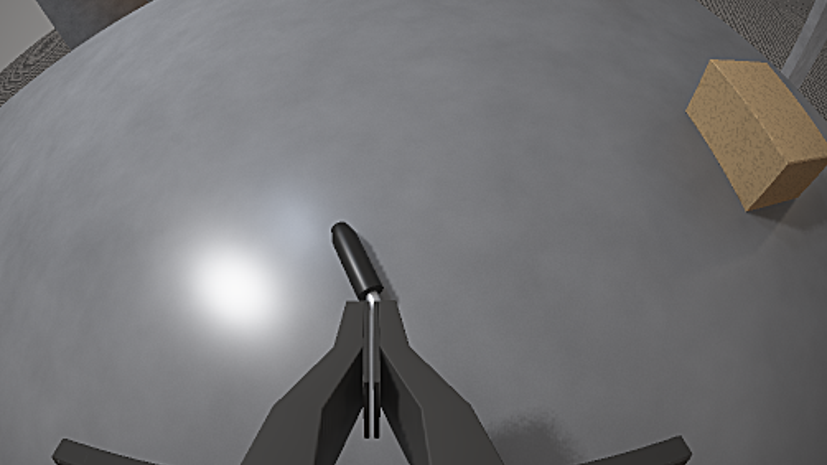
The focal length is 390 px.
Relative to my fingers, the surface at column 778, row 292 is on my right.
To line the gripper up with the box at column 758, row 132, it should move 0.204 m to the right and 0.064 m up.
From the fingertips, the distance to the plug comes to 0.061 m.
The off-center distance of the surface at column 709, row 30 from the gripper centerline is 0.310 m to the right.
